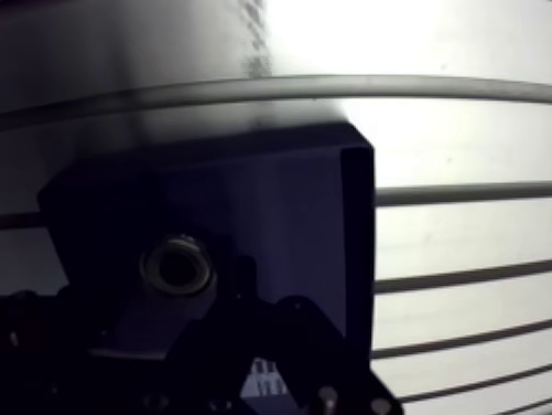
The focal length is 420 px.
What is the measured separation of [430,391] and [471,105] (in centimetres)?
18.7

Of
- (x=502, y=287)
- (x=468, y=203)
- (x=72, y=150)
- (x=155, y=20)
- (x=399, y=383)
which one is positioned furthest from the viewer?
(x=399, y=383)

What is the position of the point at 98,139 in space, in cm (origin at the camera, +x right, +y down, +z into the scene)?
(-7.4, -2.9, 16.4)

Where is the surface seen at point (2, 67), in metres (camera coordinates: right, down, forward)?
(-0.115, -0.061, 0.145)

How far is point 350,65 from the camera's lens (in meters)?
0.158

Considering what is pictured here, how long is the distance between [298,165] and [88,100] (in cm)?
9.1

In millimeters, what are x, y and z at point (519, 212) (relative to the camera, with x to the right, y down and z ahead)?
(127, 2, 193)

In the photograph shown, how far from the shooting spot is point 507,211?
193 mm

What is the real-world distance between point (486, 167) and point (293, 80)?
0.322 feet

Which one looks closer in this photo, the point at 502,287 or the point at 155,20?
the point at 155,20

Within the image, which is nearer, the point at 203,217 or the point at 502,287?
the point at 203,217

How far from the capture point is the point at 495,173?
18.2 cm

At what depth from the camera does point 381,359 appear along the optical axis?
0.764 ft

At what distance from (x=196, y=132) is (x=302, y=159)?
0.044 m

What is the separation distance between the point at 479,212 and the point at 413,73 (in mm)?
78

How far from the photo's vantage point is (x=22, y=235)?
18.2 centimetres

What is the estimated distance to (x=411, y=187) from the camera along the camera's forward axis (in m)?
0.186

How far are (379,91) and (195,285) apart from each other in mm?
113

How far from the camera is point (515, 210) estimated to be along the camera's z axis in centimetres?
19.3

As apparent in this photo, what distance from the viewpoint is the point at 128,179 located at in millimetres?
151

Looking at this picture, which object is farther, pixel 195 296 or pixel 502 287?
pixel 502 287

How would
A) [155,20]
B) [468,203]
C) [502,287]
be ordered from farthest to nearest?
[502,287] → [468,203] → [155,20]

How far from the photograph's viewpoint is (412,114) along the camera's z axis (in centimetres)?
16.8
